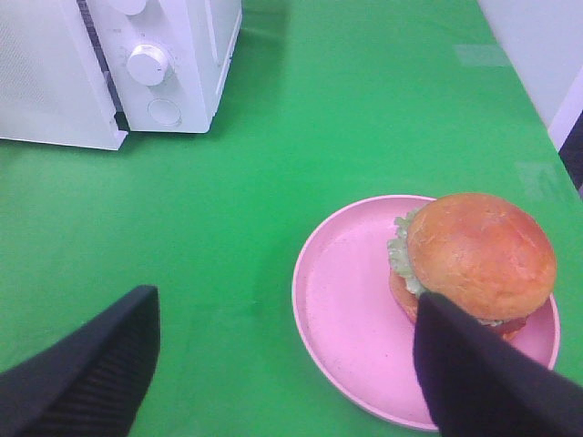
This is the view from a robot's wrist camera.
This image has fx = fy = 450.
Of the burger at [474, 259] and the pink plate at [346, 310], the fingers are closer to the burger.
